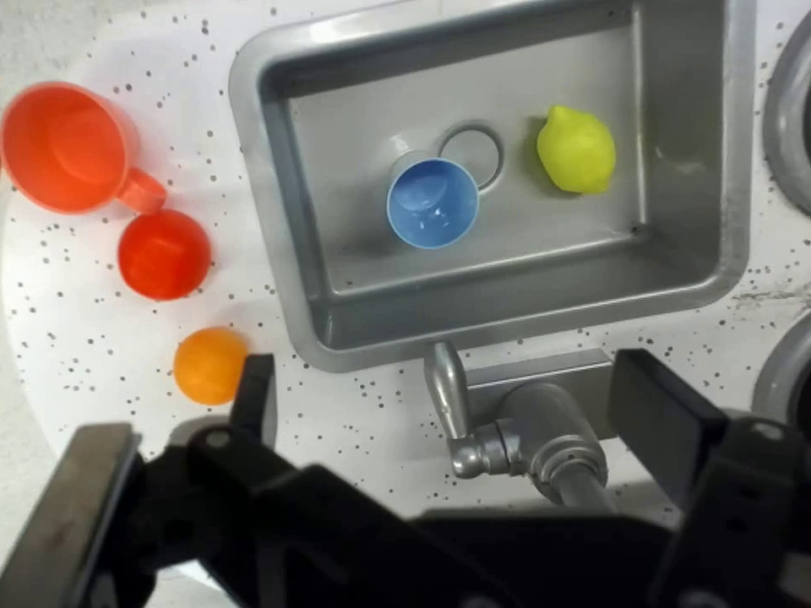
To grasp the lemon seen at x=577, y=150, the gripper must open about 4.4 centimeters.
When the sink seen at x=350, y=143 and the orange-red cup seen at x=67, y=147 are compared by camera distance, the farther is the sink.
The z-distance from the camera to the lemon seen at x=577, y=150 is 34.9 centimeters.
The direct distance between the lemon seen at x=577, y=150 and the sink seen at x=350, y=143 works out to 13.0 centimeters.
